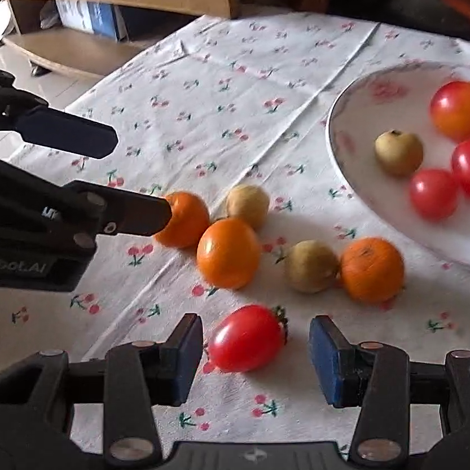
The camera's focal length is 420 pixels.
Input: Quick check: width of the mandarin at column 228, row 257? Roughly is fine. Reply in plain English.
Output: In reality, the mandarin at column 228, row 257 is 0.03 metres wide.
Input: Find the distance between the cloth at column 224, row 104 and the mandarin at column 228, row 257. Roughly is fine. Reply in plain English.
Output: The segment joining the cloth at column 224, row 104 and the mandarin at column 228, row 257 has a length of 0.16 metres.
